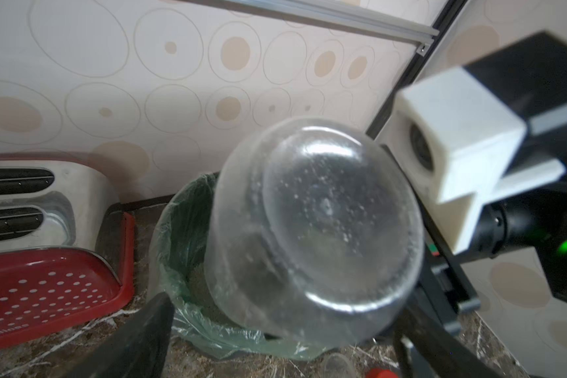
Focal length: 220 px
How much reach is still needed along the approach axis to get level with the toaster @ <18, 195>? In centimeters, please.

17.1 centimeters

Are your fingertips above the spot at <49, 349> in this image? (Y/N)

Y

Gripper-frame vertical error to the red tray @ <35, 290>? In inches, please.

Down 5.5 inches

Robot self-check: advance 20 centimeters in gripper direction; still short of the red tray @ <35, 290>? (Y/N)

N

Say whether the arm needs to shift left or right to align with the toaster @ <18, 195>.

Left

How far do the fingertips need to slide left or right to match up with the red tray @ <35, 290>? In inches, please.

Left 11.5 inches

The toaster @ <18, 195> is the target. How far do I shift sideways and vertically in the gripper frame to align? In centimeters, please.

Left 32.1 centimeters, down 4.9 centimeters

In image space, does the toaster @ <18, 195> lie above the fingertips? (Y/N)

Y

